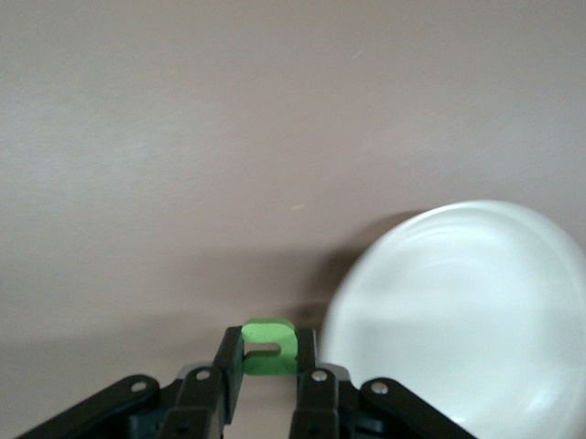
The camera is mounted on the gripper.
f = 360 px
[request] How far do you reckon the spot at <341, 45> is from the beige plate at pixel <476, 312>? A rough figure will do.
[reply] I'd say 0.21 m.
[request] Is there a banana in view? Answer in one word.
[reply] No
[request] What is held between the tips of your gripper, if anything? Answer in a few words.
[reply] a small green C-shaped piece
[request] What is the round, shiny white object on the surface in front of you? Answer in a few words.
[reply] a white plate
